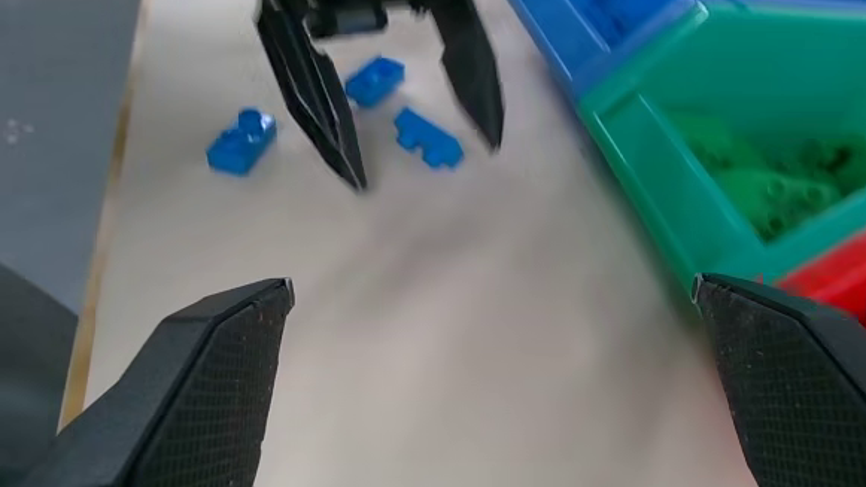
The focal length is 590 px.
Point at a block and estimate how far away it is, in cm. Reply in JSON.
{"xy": [441, 151], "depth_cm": 25.6}
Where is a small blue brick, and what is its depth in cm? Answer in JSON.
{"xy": [243, 143], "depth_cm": 23.0}
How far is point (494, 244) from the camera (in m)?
0.235
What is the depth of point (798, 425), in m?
0.073
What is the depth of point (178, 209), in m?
0.222
